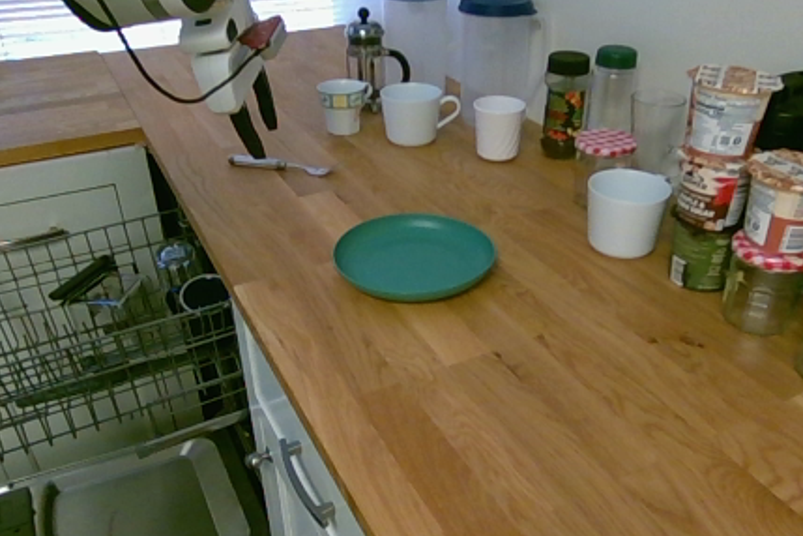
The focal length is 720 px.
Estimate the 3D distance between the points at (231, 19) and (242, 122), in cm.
13.9
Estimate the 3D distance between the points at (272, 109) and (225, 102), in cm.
16.4
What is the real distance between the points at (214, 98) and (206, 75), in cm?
2.9
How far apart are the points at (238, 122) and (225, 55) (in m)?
0.111
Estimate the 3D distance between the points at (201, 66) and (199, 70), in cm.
0.5
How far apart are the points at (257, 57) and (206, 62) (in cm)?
12.9
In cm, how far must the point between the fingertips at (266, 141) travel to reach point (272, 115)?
4.6
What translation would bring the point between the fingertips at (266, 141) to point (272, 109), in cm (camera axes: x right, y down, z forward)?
0.6, -5.0, 0.9
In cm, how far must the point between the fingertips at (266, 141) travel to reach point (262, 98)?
6.4
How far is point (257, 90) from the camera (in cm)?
106.5
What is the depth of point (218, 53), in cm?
90.1
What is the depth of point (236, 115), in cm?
98.1
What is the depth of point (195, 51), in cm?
89.6
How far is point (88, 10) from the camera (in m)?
0.827
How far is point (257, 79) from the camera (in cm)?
105.3
